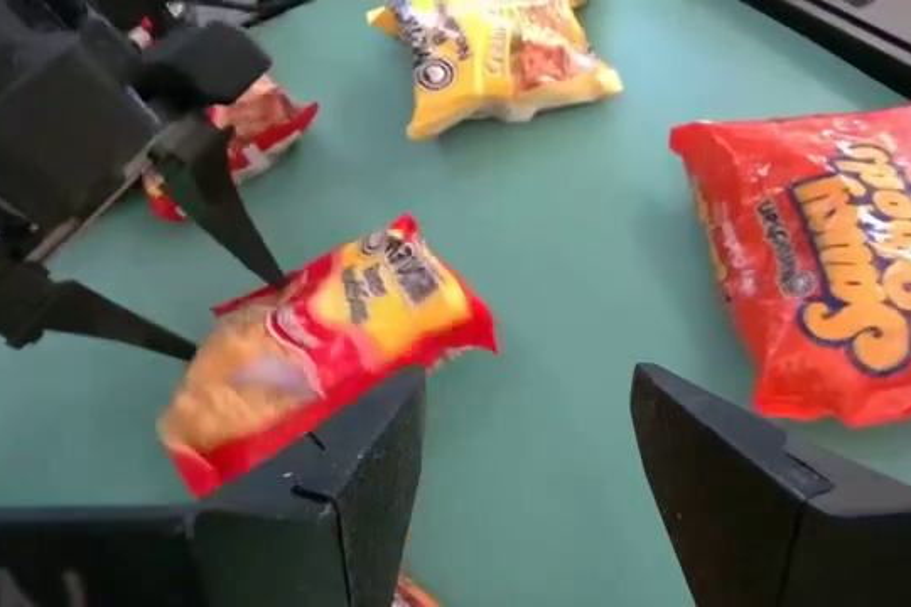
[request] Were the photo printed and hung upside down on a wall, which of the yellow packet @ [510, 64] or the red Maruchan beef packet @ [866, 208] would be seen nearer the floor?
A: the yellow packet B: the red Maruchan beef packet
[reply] A
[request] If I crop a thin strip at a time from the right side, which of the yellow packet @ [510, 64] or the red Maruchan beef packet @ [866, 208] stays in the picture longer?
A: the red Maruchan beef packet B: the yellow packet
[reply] B
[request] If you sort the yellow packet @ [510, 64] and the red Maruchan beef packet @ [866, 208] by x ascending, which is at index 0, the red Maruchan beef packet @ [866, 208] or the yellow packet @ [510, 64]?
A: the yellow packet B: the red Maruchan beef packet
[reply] A
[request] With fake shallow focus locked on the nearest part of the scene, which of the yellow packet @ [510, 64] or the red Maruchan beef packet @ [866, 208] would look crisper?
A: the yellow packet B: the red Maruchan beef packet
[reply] B
